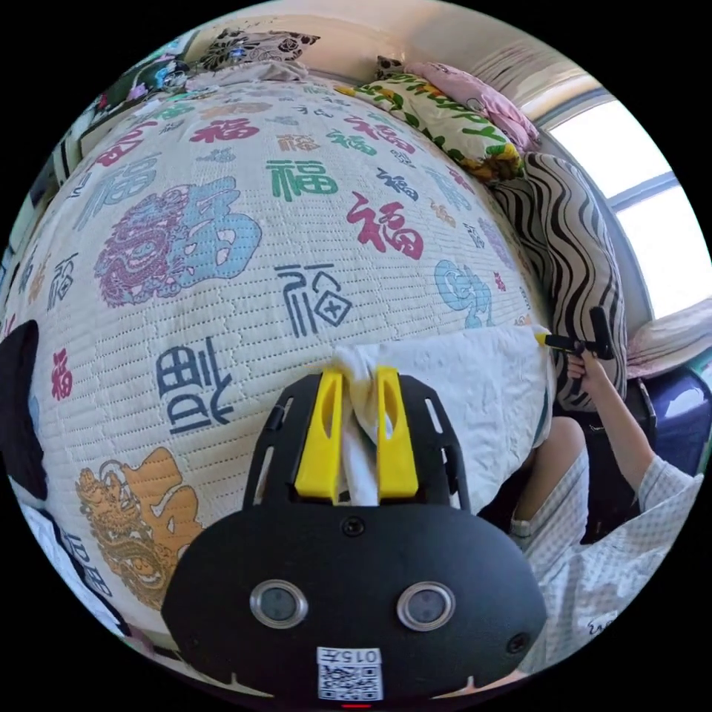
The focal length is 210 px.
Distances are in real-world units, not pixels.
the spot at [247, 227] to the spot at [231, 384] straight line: 7 in
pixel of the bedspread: [222, 222]
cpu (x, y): Cpu not visible
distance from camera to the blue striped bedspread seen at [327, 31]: Not in the image
